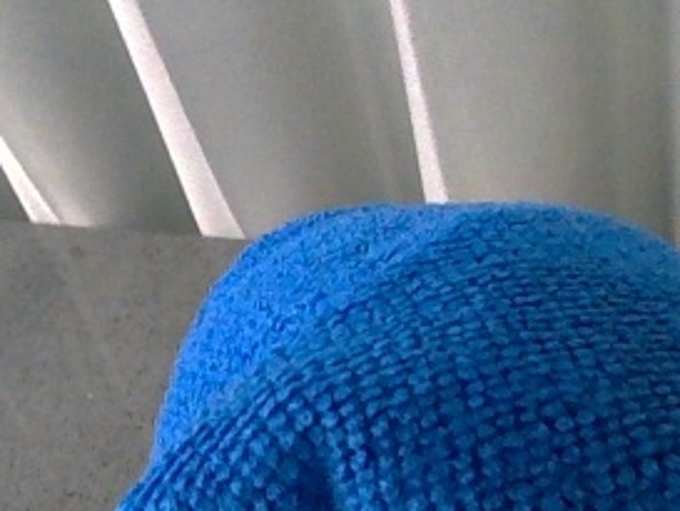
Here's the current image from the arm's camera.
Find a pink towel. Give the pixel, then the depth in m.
I'd need a view that shows the pink towel, and this one doesn't.
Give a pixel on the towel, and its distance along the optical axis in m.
(539, 457), 0.076 m
